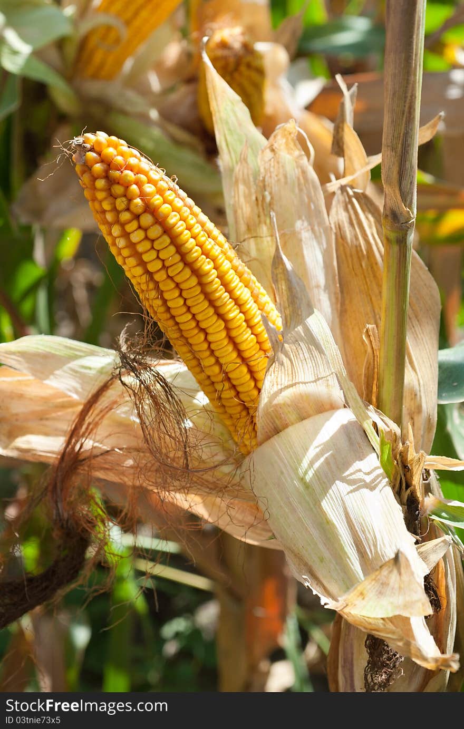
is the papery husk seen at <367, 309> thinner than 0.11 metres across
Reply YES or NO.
YES
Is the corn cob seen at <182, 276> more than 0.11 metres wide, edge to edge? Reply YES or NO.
NO
